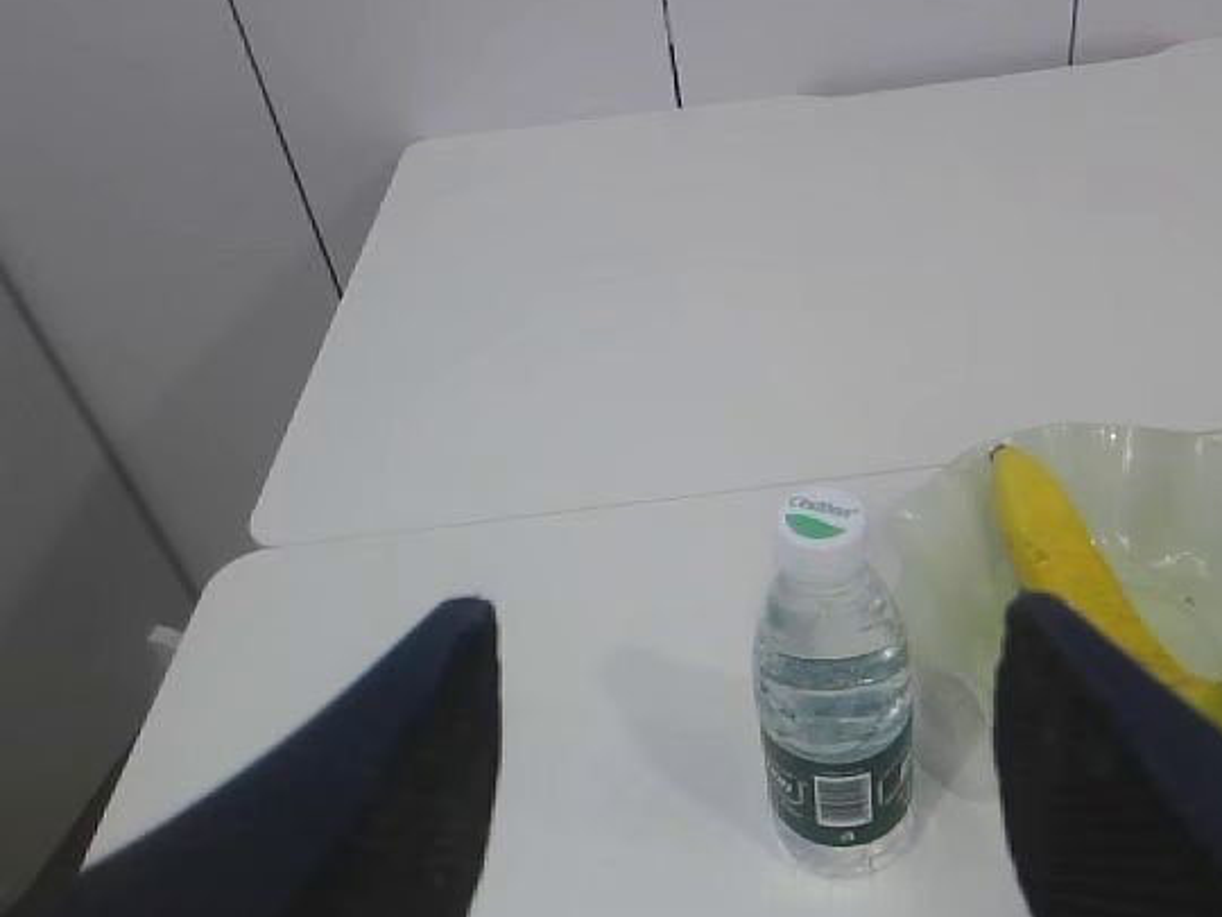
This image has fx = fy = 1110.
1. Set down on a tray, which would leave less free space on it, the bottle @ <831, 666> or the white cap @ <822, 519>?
the bottle
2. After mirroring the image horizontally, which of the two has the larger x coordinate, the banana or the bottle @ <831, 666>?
the bottle
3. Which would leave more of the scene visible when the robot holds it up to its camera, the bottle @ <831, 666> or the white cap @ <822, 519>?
the white cap
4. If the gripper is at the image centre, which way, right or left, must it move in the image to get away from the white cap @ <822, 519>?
left
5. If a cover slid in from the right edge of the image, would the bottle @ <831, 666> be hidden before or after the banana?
after
